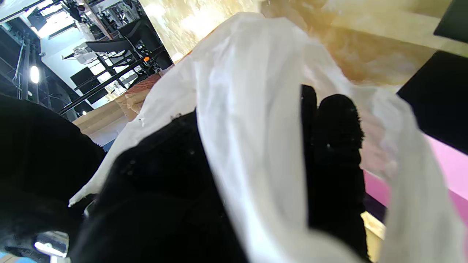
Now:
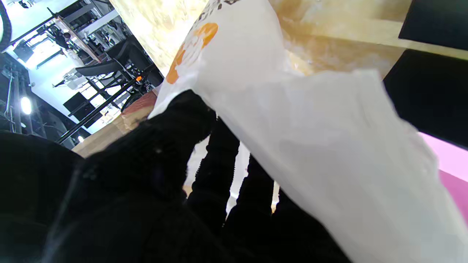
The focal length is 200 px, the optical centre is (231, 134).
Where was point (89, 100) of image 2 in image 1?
[96, 77]
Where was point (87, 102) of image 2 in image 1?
[94, 78]
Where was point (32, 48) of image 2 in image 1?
[46, 18]
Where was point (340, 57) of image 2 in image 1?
[360, 53]
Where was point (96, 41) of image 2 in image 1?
[110, 18]
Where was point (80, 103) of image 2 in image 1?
[87, 78]
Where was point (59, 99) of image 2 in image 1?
[67, 71]
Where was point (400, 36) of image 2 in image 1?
[434, 34]
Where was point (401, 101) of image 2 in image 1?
[427, 107]
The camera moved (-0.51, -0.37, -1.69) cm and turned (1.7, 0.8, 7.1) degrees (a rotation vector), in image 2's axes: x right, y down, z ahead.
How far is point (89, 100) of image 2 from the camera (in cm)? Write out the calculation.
Same point in image 1: (96, 77)
Lens distortion: small
With the camera's turn undone = (96, 77) rotated by (-1.7, -0.8, -7.1) degrees = (87, 100)
Disparity in x = 87 - 89 = -2 px, too small to triangulate
Depth: about 307.1 cm
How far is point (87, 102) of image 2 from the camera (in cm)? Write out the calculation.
Same point in image 1: (94, 78)
Lens distortion: small
With the camera's turn undone = (94, 78) rotated by (-1.7, -0.8, -7.1) degrees = (85, 101)
Disparity in x = 85 - 87 = -2 px, too small to triangulate
Depth: about 307.0 cm
